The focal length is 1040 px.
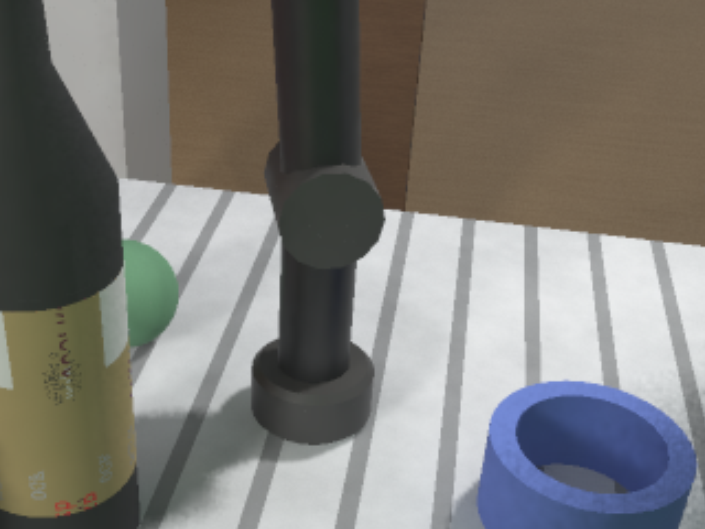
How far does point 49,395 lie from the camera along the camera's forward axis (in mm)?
430

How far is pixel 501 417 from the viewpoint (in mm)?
534

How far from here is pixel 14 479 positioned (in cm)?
45.1

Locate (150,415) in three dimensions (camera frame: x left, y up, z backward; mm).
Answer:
(116, -87, -592)

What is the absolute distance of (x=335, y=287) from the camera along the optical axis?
54.2 cm

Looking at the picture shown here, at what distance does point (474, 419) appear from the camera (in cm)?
60.8

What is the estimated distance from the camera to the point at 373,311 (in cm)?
70.2

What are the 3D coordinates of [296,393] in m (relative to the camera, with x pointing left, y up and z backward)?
(0.031, -0.070, -0.562)

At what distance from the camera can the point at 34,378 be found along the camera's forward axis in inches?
16.67

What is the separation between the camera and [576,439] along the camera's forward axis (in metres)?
0.569

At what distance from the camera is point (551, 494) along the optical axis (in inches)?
19.12

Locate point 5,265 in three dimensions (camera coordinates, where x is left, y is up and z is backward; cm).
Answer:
(13.3, -0.1, -39.6)
